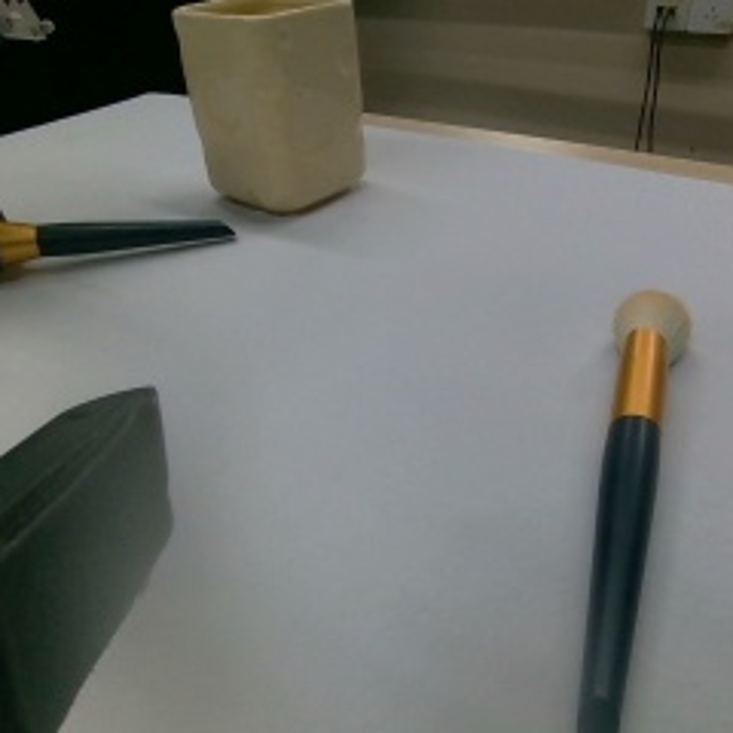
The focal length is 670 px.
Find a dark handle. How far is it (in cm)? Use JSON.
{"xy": [627, 481], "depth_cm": 19.2}
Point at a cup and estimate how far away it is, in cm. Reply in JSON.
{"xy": [267, 50], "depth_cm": 33.9}
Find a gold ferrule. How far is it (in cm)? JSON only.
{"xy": [639, 377], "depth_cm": 22.6}
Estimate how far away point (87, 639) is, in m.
0.07
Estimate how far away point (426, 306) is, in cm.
30.5
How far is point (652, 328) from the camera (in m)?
0.24
